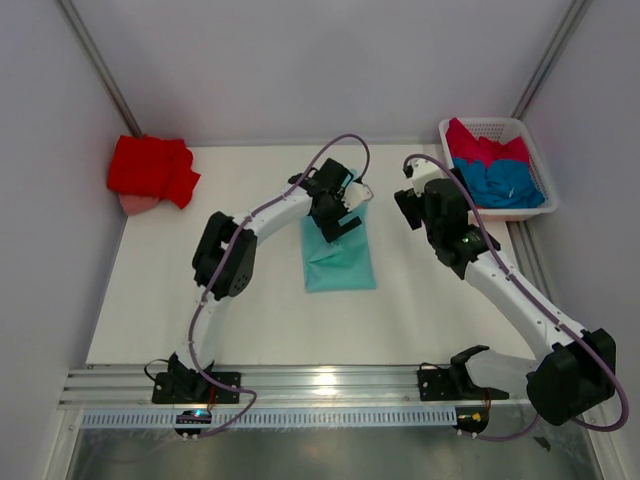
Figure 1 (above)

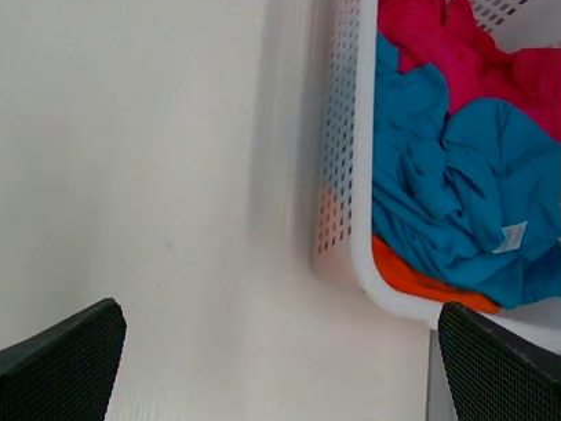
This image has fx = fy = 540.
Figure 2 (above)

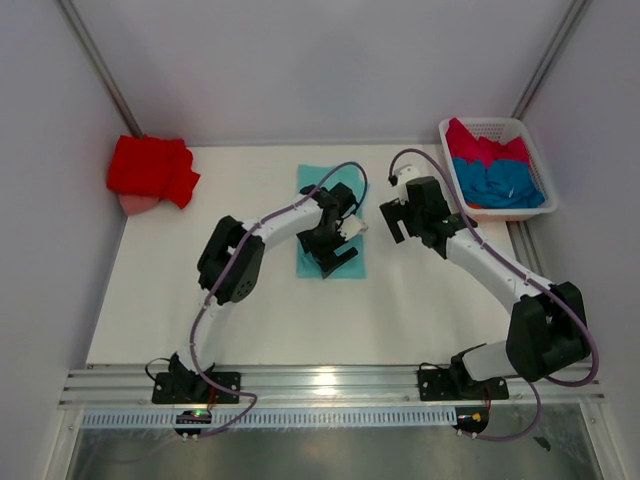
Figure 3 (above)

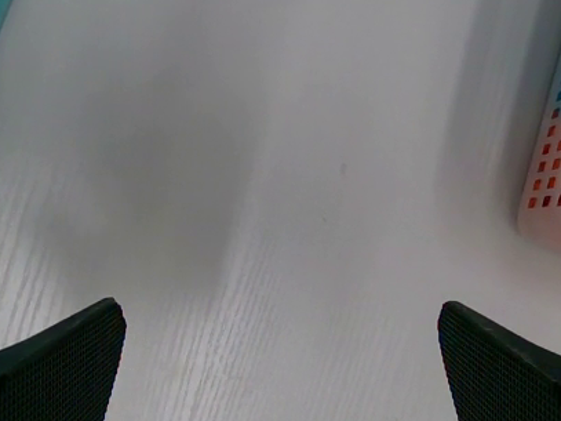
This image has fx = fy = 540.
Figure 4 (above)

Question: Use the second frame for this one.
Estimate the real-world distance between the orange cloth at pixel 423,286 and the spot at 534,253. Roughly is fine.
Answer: 12 cm

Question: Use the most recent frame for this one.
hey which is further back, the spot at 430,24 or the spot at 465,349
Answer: the spot at 430,24

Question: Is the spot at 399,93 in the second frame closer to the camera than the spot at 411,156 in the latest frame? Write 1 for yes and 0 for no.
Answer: 0

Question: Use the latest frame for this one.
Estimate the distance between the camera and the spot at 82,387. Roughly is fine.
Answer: 12 cm

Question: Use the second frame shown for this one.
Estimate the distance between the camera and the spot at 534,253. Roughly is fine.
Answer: 43 cm

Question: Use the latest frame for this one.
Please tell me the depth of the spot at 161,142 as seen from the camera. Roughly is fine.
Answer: 26 cm

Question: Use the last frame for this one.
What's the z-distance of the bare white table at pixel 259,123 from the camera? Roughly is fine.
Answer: 27 cm

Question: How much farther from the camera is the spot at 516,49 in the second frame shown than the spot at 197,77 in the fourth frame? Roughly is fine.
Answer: 28 cm

